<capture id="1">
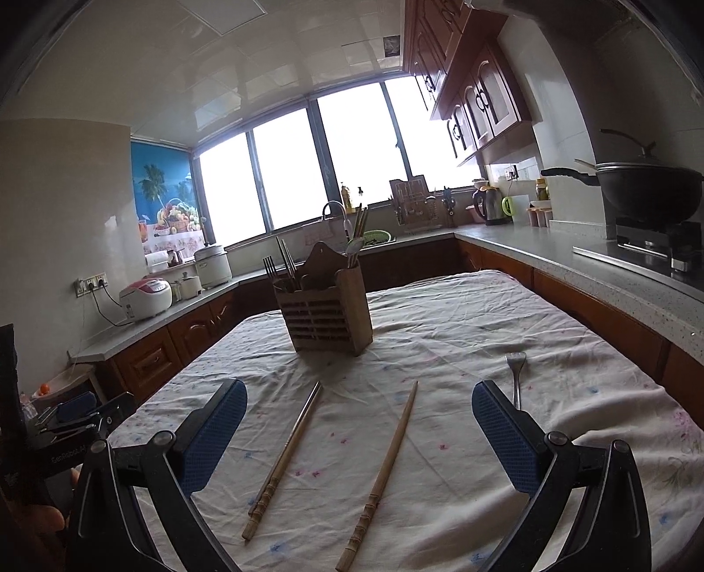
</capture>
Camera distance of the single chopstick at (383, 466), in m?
0.20
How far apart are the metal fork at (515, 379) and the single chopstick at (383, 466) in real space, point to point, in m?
0.17
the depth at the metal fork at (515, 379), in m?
0.26
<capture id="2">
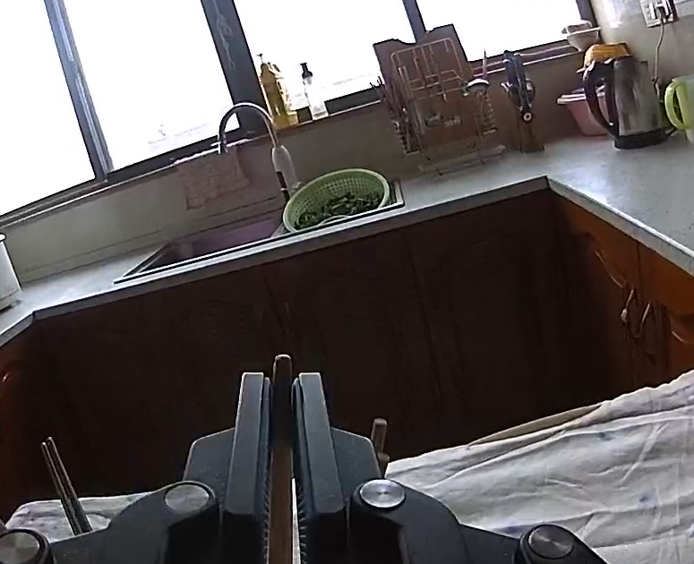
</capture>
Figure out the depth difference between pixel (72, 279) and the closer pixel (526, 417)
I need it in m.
0.31
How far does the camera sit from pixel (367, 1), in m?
1.80
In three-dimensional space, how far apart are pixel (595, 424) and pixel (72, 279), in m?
1.71
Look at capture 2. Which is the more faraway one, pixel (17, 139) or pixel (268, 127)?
pixel (17, 139)
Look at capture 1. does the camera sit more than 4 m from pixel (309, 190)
no
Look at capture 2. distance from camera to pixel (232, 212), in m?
1.83
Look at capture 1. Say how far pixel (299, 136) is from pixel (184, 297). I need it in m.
1.70
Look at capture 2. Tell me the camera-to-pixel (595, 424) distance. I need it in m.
0.46
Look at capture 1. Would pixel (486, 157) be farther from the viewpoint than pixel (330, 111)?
no
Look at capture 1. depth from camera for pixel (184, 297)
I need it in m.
1.49
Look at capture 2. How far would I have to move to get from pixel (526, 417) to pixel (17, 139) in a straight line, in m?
2.22
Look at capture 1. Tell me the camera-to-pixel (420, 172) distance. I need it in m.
2.06
